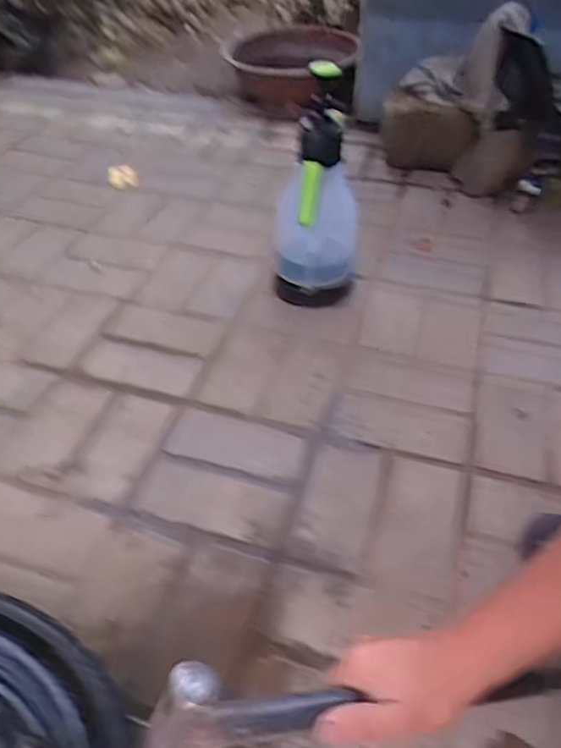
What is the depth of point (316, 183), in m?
0.897
